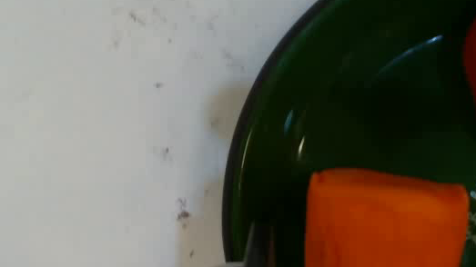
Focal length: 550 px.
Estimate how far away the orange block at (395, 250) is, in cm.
19.0
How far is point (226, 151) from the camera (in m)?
0.26
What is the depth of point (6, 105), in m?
0.27
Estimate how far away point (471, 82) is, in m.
0.21
